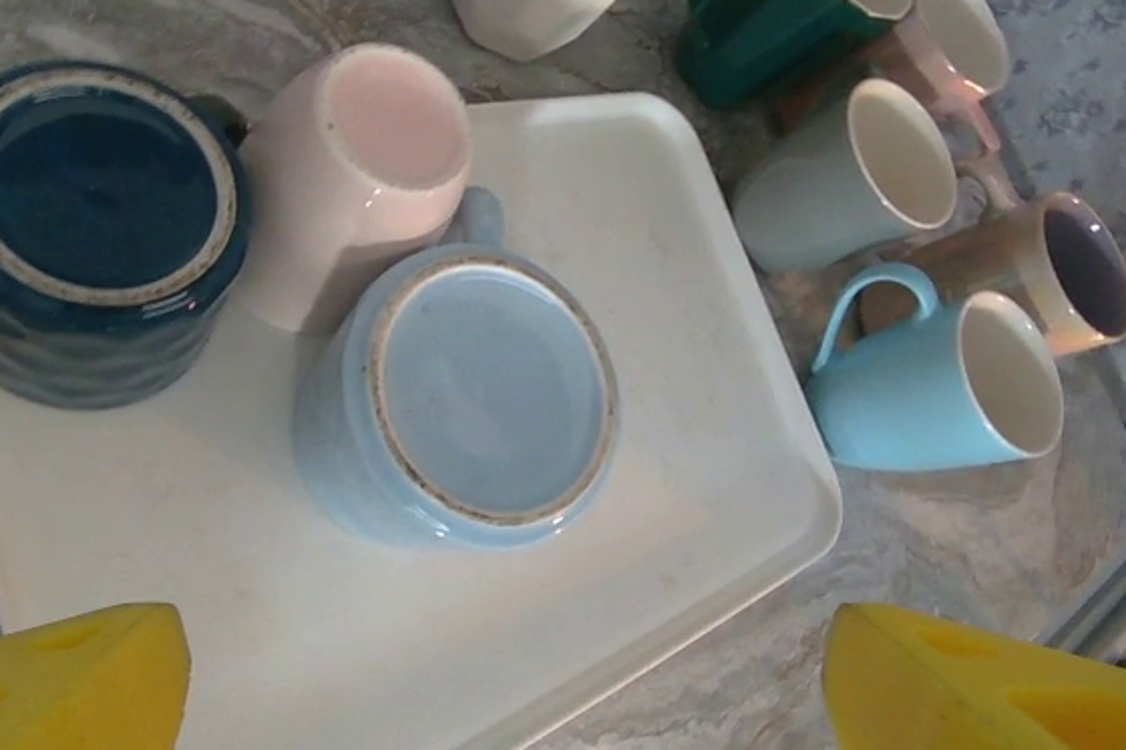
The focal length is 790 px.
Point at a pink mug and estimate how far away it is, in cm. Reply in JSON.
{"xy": [372, 151], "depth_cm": 23.7}
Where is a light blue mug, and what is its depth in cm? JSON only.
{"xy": [487, 397], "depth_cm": 25.6}
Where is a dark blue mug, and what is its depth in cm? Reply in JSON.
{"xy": [83, 210], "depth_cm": 21.1}
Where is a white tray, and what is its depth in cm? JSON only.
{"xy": [686, 272], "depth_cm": 43.4}
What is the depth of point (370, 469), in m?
0.231
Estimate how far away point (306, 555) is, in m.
0.296
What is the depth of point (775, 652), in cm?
39.4
